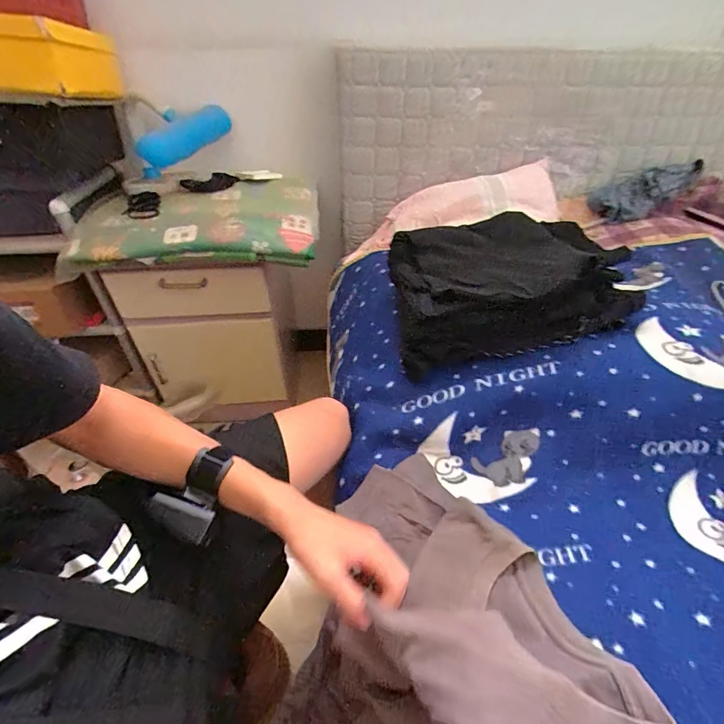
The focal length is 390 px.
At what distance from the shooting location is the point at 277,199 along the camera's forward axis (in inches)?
39.98

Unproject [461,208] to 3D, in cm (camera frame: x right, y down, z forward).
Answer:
(26.7, -41.0, 104.7)

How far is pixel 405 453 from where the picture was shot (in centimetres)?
59.7

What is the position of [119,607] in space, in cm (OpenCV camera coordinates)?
(-21.8, 22.1, 35.1)

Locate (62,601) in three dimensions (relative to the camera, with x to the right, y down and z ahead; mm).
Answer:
(-249, 199, 325)

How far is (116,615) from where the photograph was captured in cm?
34.6

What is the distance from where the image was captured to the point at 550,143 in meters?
1.122

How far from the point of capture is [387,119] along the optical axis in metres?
1.100

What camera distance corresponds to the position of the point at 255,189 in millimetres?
1051

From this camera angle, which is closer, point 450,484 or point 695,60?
point 450,484

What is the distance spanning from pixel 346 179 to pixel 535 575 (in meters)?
1.091

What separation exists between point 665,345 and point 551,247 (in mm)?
241

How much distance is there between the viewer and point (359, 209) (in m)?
1.171

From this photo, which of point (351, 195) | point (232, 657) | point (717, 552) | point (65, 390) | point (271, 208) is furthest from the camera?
point (351, 195)

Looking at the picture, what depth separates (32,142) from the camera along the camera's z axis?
904mm

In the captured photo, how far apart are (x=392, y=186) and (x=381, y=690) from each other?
3.541 ft

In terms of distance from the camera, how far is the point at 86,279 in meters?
1.067

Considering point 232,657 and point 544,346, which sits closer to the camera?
point 232,657

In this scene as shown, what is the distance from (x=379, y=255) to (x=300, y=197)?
0.292 m

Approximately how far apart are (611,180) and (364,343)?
983mm

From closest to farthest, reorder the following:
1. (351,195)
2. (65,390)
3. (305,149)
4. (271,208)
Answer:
1. (65,390)
2. (271,208)
3. (351,195)
4. (305,149)

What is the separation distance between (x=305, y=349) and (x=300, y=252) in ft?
2.233

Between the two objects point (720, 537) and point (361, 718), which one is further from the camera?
point (720, 537)
